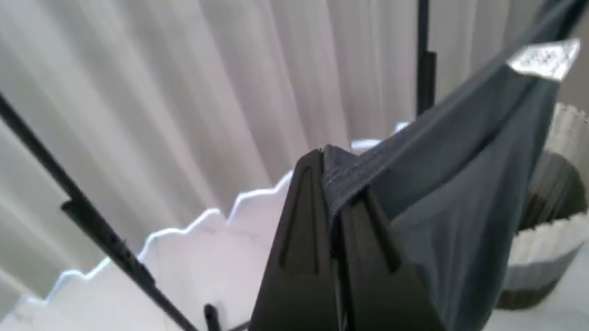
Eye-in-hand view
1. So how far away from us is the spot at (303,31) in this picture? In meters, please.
I'd estimate 1.251 meters.
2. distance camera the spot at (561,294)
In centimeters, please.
Looks like 103.4 centimeters.
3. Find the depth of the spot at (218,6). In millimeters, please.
1105 millimeters, roughly.
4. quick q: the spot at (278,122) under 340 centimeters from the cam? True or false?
true
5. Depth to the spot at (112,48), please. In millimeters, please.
Maybe 1056 millimeters.
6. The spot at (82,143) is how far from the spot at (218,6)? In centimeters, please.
It's about 63.2 centimeters.
